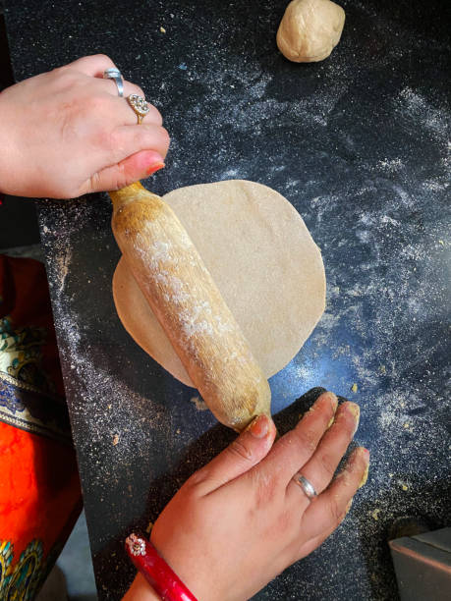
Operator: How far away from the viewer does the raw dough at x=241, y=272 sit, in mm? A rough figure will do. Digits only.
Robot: 457
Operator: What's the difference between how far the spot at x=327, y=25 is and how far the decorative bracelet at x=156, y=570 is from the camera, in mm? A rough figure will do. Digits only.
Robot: 101
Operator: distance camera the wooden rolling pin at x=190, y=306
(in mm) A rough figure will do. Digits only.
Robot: 396
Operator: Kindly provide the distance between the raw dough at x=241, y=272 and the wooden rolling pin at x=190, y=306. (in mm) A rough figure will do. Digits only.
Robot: 76
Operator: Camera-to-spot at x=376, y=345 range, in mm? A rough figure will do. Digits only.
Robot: 477
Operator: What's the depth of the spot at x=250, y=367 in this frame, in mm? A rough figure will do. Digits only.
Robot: 409
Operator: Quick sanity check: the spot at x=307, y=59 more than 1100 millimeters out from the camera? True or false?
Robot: false
